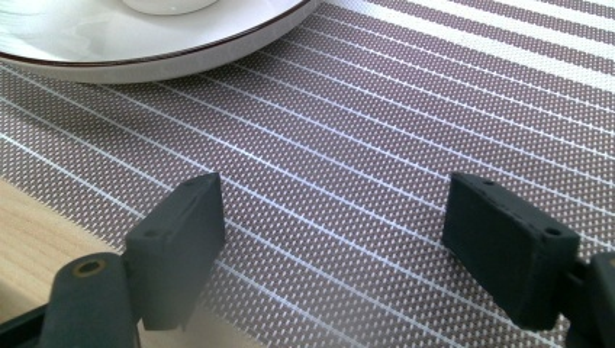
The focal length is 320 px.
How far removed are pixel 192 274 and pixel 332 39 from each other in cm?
12.7

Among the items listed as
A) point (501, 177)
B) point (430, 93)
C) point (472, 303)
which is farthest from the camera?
point (430, 93)

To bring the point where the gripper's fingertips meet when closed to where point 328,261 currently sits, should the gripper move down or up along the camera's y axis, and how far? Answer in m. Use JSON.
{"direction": "down", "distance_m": 0.022}

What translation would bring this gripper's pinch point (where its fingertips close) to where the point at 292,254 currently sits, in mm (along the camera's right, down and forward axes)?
(-14, 20, -11)

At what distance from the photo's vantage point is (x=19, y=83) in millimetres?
139

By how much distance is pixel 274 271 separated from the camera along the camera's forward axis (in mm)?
99

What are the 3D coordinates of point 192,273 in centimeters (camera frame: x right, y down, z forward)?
(-2.6, 2.3, 7.0)

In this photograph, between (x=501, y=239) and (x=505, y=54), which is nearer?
(x=501, y=239)

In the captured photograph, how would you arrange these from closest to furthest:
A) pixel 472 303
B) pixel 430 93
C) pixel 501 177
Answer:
pixel 472 303 < pixel 501 177 < pixel 430 93

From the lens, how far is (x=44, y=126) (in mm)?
127

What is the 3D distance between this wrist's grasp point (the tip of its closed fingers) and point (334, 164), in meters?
0.01

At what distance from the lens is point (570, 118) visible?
0.13 metres

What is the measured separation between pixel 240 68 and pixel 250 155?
4.8 centimetres

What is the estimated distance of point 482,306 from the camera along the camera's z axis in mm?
94

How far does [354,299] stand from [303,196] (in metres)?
0.04

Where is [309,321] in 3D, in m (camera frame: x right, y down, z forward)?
(0.001, 0.043, 0.092)

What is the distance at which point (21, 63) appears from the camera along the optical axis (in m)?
0.10

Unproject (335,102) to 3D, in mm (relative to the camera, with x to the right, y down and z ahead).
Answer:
(12, -30, 134)

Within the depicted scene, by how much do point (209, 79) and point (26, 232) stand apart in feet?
0.29

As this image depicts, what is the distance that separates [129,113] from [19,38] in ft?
0.19

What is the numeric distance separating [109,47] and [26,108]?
0.139 ft

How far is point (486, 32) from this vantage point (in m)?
0.16

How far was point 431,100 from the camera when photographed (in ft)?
0.44

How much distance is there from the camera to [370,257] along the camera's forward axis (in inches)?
3.99

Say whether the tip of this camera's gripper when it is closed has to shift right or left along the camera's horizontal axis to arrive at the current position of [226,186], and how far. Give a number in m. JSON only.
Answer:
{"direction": "left", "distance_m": 0.038}

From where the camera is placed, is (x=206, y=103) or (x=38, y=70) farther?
(x=206, y=103)
